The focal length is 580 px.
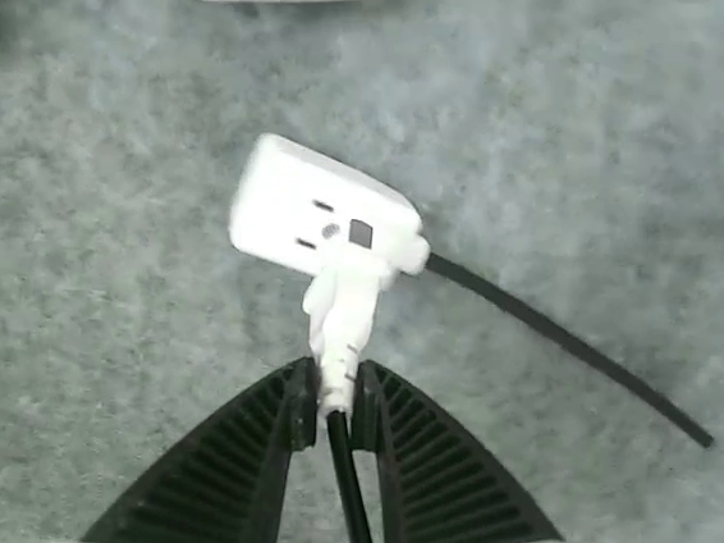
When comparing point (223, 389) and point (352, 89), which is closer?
point (352, 89)

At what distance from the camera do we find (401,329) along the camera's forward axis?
0.673ft

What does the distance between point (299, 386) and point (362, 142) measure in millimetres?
89

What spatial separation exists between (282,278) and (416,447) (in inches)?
4.21

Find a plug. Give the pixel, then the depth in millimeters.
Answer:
[344,305], 143 millimeters

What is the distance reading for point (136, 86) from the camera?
0.174 metres

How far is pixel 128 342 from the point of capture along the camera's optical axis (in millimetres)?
207

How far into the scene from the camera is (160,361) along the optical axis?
0.690 feet

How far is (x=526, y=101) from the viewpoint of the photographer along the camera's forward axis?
0.176 m

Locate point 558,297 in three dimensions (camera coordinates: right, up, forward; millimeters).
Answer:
(69, -9, 201)

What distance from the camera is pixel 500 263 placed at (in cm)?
19.6

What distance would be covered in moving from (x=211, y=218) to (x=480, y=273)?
9.2 cm

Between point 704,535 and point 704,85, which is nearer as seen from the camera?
point 704,85

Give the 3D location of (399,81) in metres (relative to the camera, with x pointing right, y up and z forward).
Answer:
(0.011, 0.057, 0.174)

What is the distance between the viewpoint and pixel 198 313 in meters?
0.203

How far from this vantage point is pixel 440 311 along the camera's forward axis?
0.203 metres

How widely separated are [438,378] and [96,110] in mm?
144

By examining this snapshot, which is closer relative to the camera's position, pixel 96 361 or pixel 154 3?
pixel 154 3
